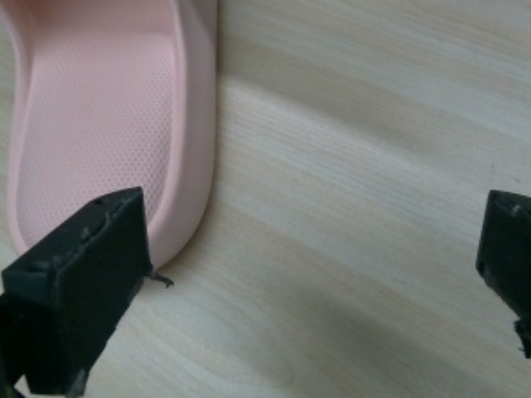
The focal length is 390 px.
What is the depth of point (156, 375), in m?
0.15
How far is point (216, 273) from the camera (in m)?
0.17
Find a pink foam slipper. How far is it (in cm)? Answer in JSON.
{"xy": [112, 25], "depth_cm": 18.8}
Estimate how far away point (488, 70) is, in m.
0.18
